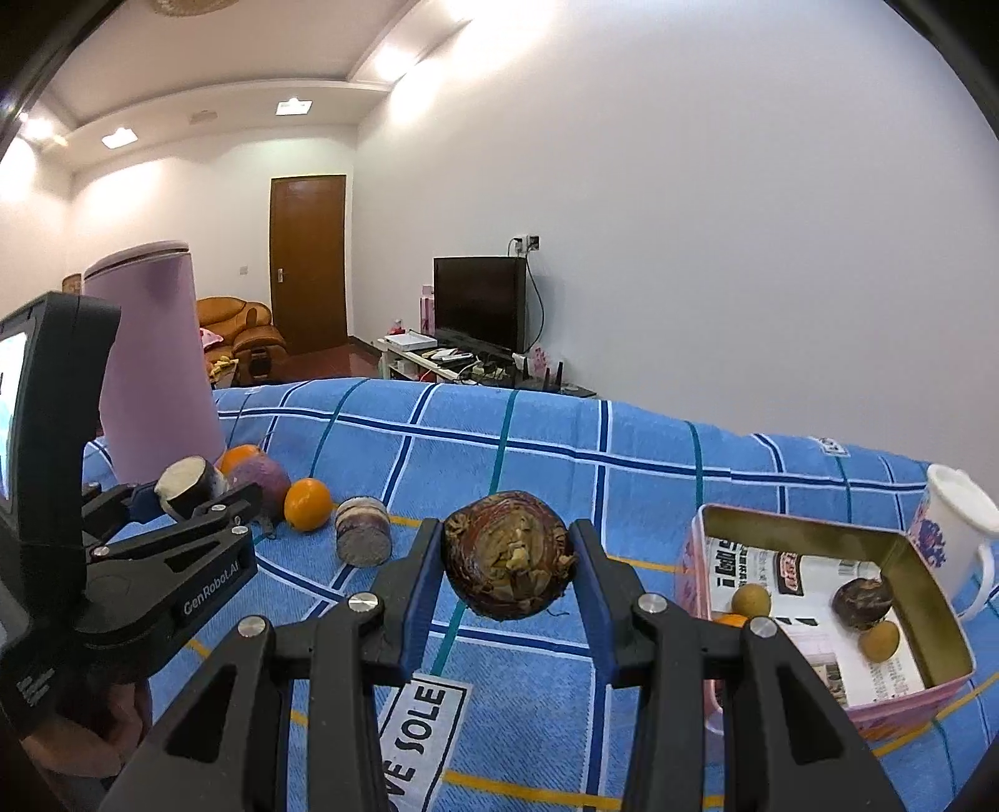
(1) From the brown round fruit near (507,553), how far is the blue checked cloth near (424,449)? Answer in a sentence.
Solution: Measured point to point, the brown round fruit near (507,553) and the blue checked cloth near (424,449) are 0.216 metres apart.
(2) How wide does the brown round fruit near (507,553) measure? Answer in a sentence.
Solution: Side to side, the width of the brown round fruit near (507,553) is about 0.037 metres.
(3) please estimate depth for the blue checked cloth near (424,449)
Answer in a sentence.
Solution: The distance from the camera to the blue checked cloth near (424,449) is 0.305 metres.
(4) Give the depth of the brown round fruit near (507,553) relative to the camera. Answer in a sentence.
Solution: The depth at the brown round fruit near (507,553) is 0.100 metres.
